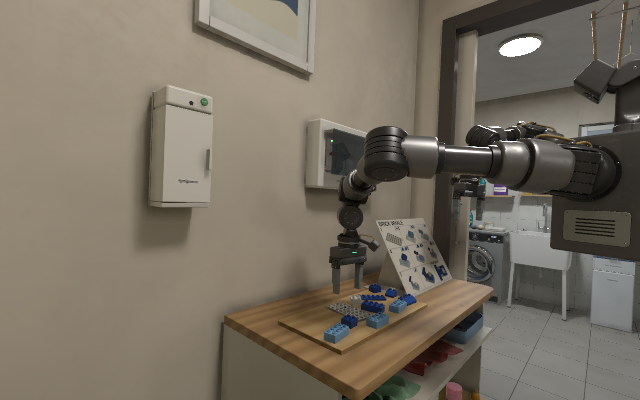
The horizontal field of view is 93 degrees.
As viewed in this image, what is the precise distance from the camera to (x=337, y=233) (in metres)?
1.26

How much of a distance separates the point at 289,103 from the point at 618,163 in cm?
86.9

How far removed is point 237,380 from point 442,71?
1640 millimetres

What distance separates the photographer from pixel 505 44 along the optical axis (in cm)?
267.0

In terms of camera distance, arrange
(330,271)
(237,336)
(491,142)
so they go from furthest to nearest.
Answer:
(330,271)
(491,142)
(237,336)

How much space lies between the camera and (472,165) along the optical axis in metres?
0.64

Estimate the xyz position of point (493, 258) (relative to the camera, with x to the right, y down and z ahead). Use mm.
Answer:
(2054, 693, 3619)

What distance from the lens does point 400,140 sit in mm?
646

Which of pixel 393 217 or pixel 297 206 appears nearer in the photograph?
pixel 297 206

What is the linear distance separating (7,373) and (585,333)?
396.8cm

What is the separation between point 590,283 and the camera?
347.7 centimetres

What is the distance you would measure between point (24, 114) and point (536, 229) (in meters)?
4.64

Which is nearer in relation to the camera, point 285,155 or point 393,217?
point 285,155

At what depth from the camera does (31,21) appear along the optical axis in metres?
0.57

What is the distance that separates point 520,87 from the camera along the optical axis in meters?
3.73

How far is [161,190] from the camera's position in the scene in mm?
669

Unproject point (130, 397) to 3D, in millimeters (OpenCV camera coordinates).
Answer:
(-444, 463, 717)

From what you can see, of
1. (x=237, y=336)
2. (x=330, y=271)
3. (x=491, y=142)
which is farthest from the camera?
(x=330, y=271)

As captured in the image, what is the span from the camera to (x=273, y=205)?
3.302 ft

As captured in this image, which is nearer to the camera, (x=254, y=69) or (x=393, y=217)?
(x=254, y=69)

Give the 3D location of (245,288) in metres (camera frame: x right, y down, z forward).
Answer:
(-0.229, 0.272, 0.939)

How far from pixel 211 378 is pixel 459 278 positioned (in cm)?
125.0

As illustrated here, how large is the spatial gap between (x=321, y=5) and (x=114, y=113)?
0.84 metres
